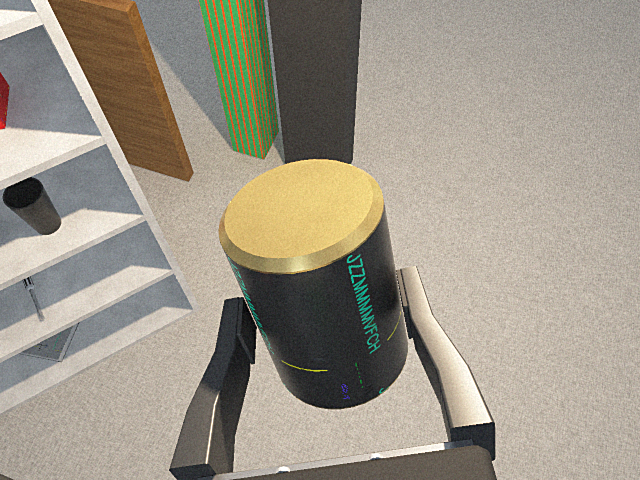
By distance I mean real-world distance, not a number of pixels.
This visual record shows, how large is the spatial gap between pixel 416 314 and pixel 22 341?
122.3 cm

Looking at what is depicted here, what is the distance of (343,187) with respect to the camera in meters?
0.25

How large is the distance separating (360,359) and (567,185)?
1.65 m

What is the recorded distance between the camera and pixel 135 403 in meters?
1.42

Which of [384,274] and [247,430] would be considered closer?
[384,274]

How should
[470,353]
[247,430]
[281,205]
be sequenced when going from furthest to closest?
[470,353] > [247,430] > [281,205]

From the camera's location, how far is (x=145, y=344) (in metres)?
1.50

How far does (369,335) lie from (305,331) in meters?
0.03

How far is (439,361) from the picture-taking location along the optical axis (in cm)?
22.4

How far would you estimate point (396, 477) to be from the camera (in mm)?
192

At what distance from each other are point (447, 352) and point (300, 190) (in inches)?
3.68

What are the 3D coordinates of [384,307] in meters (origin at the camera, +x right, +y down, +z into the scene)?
(0.029, 0.031, 0.259)

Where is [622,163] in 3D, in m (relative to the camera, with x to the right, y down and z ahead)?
(0.941, -0.238, 1.768)

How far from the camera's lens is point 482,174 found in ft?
5.76

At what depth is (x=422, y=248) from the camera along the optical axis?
1627 mm

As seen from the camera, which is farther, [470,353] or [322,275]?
[470,353]

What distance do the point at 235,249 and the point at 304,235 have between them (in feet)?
0.10

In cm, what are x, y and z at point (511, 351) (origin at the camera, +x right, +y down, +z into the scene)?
(49.5, 28.8, 147.1)

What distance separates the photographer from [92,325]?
1.50m

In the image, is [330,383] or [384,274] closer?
[384,274]

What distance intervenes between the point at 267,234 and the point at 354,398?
102 mm

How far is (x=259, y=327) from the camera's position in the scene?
10.67 inches

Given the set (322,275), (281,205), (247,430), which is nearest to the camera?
(322,275)
